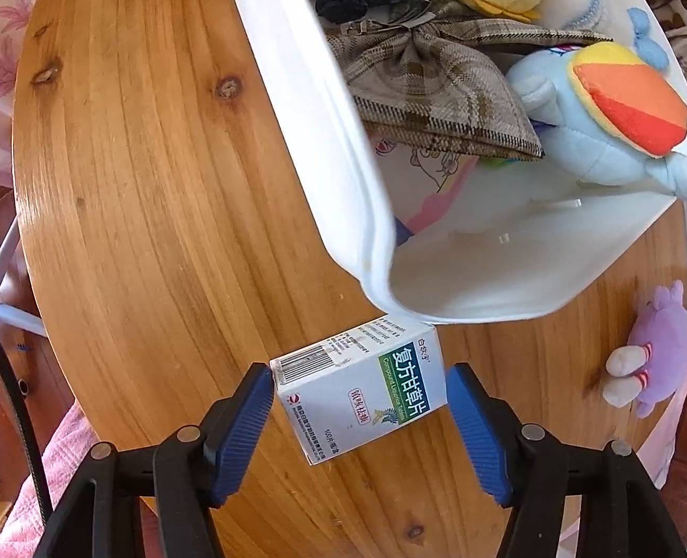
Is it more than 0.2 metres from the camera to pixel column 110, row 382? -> No
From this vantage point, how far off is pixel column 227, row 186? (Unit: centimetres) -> 15.1 centimetres
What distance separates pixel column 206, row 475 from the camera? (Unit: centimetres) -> 6.2 centimetres
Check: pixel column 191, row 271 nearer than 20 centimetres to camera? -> Yes
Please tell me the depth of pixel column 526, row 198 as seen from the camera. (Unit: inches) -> 6.6 inches
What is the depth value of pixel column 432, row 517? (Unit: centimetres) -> 19.9 centimetres
